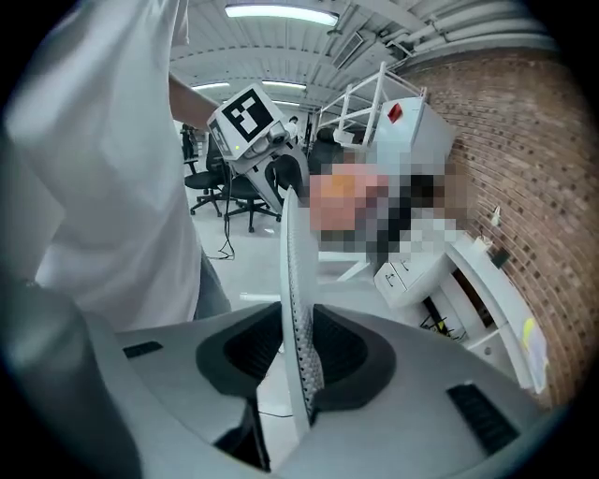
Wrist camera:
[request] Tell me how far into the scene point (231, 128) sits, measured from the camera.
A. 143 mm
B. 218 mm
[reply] A. 143 mm
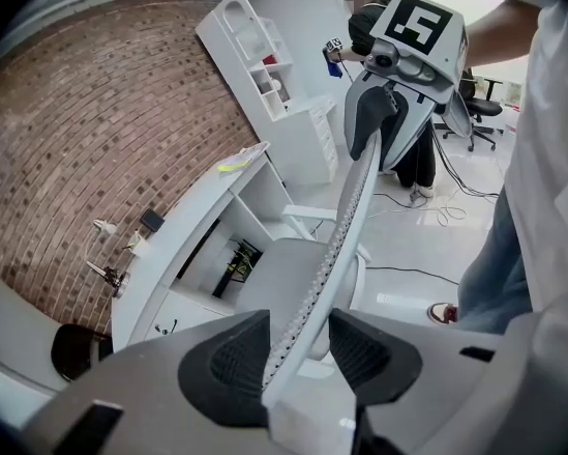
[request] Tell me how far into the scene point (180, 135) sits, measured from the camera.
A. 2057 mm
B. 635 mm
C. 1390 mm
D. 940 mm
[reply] D. 940 mm
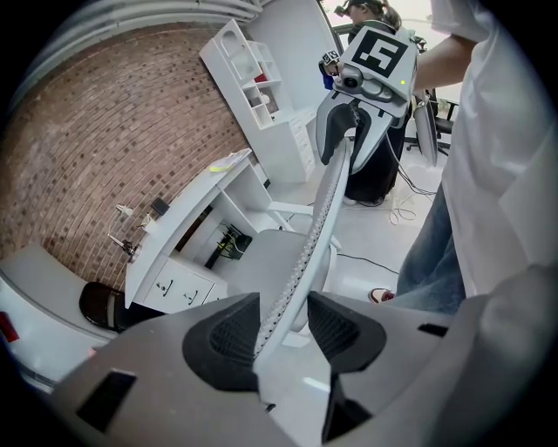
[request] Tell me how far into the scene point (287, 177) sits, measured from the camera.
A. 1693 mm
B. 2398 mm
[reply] A. 1693 mm
